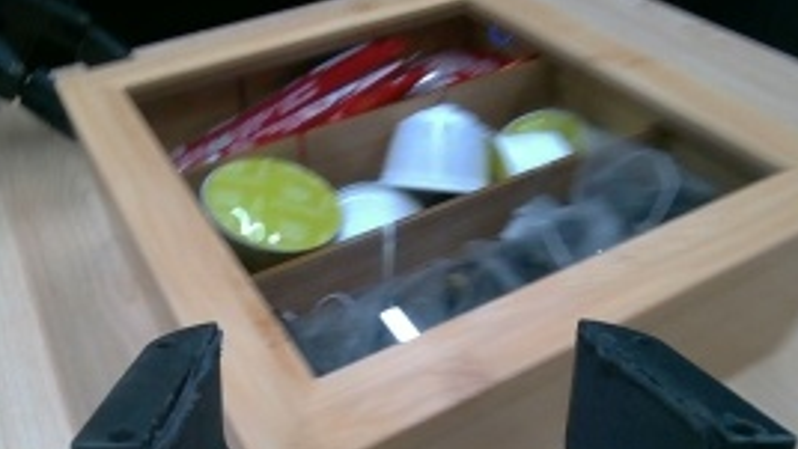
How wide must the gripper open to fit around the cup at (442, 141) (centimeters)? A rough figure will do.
4 centimeters

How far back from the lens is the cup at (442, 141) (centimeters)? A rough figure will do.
26 centimeters

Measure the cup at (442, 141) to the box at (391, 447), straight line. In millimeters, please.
150 millimeters

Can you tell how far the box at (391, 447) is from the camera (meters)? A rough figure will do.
0.16 meters

